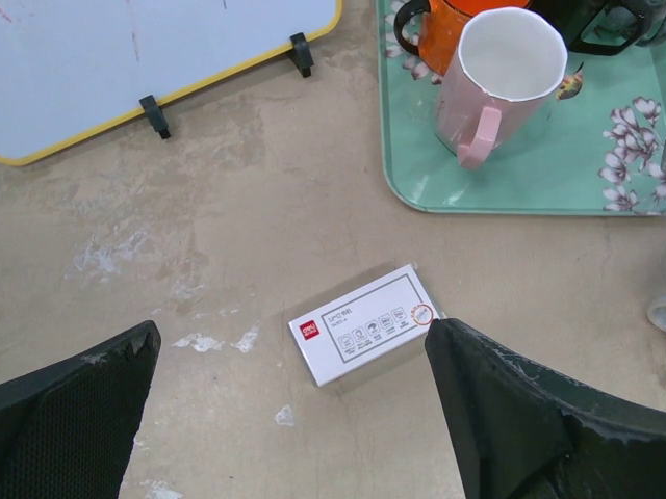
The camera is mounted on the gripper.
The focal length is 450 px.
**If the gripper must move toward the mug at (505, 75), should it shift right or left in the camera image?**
right

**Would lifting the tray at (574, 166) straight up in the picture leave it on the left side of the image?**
no

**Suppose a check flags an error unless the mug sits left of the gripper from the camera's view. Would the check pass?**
no

